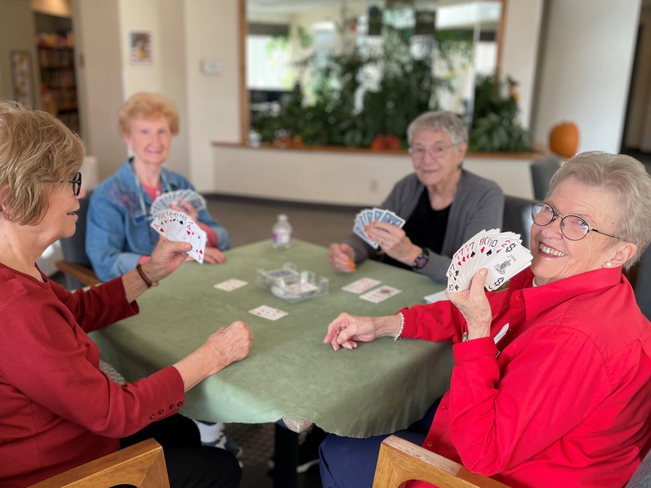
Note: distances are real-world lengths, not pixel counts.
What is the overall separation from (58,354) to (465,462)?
2.74 ft

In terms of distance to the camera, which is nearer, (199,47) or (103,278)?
(103,278)

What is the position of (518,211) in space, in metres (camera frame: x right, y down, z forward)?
(0.93, -0.15, 2.86)

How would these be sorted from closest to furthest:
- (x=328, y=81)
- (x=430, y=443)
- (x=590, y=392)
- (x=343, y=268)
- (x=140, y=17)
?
(x=590, y=392), (x=430, y=443), (x=343, y=268), (x=140, y=17), (x=328, y=81)

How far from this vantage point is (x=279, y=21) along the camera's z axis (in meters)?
7.35

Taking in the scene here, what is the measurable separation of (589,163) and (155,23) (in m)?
6.45

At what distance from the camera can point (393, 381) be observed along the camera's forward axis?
1494 millimetres

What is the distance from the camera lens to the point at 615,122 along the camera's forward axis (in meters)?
8.60

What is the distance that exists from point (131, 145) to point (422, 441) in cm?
185

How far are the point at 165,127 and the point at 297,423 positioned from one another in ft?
5.67

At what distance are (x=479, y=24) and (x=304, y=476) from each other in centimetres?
622

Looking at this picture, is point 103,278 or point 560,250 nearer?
point 560,250

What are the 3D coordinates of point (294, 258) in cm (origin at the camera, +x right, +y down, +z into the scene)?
(-13, 6, 238)

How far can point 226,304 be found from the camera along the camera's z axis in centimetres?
187

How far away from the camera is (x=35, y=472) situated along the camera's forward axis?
3.85 ft

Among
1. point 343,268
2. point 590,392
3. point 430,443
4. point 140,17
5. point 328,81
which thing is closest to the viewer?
point 590,392

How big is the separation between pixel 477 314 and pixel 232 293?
3.23 feet

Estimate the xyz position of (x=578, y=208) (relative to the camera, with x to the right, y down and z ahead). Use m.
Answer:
(0.55, -0.08, 1.30)

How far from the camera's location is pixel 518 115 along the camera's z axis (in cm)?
752

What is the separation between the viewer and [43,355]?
1.10m

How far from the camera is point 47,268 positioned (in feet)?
13.6

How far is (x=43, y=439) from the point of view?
3.87 ft
